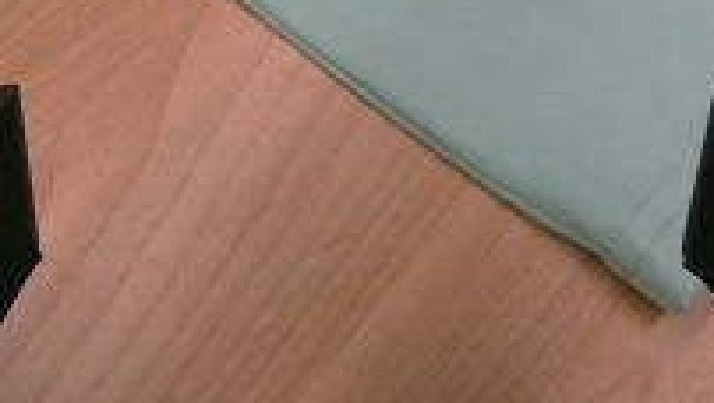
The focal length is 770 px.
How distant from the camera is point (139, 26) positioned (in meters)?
0.194

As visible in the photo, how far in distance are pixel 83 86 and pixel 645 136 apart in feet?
0.444

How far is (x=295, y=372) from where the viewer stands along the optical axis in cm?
16.1

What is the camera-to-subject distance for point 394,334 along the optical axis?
0.536 feet

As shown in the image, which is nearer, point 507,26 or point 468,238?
point 468,238

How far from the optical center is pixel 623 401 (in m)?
0.158

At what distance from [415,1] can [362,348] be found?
89 mm

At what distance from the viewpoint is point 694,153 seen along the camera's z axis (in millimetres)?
178

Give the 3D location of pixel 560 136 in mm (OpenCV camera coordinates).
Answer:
(46, -16, 180)

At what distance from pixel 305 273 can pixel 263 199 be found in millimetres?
20

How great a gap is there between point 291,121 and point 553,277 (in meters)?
0.068

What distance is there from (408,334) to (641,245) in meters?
0.053

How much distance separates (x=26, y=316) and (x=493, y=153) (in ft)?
0.361

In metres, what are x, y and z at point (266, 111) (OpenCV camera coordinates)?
(-0.022, -0.022, 0.184)

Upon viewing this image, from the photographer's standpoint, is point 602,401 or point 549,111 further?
point 549,111

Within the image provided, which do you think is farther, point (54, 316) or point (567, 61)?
point (567, 61)

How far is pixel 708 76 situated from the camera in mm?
185

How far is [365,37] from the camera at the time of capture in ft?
0.626

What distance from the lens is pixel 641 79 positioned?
7.30 inches

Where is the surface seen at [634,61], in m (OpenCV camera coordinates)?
(0.066, -0.034, 0.187)

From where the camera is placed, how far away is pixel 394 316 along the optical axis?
165 millimetres
